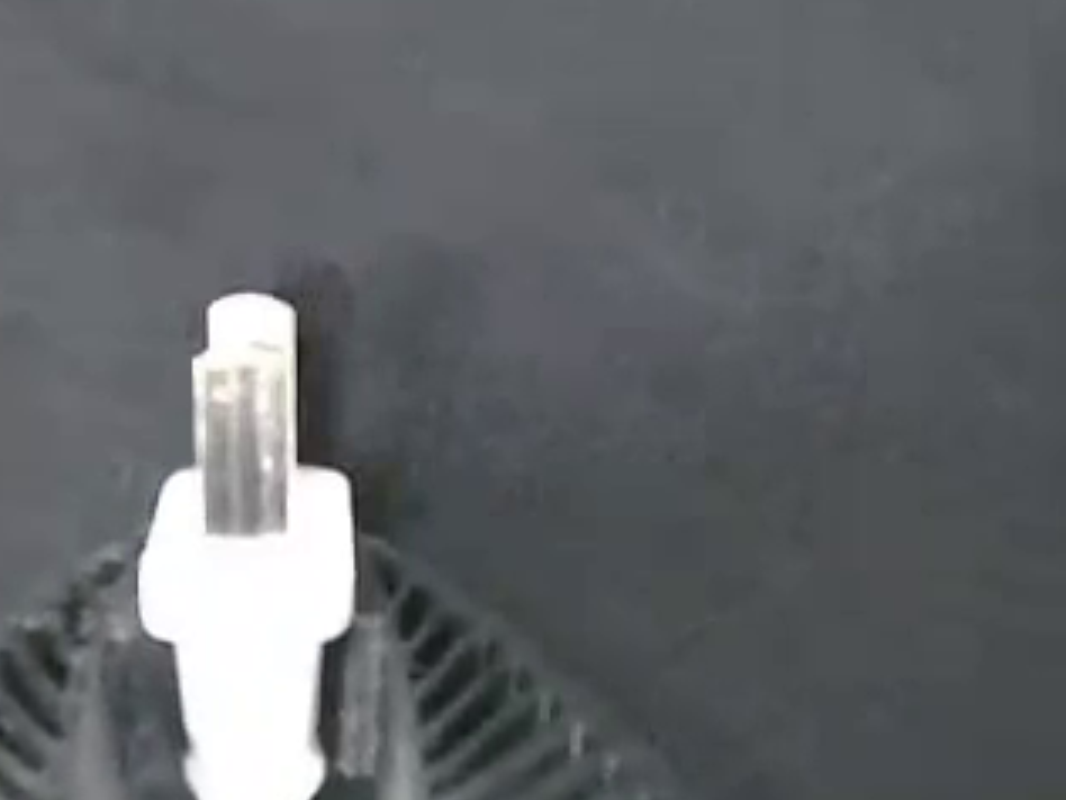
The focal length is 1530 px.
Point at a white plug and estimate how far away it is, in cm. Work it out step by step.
Pixel: (251, 558)
Edge pixels: (160, 639), (332, 639)
Apparent span = 332 − 160 = 172 px
Real span ≈ 1.2 cm
Depth = focal length × real span / apparent span = 1530 × 1.2 / 172 = 10.7 cm
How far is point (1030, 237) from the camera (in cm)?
11.6
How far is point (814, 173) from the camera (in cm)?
11.6
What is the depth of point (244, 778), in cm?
11.4
